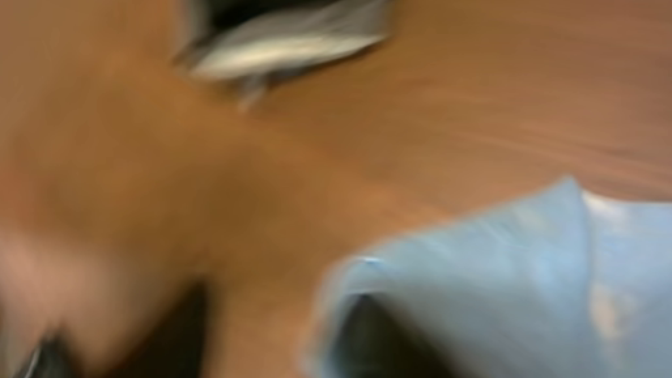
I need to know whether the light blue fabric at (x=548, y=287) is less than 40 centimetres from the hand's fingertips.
Yes.

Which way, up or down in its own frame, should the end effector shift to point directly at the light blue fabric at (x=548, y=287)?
Down.

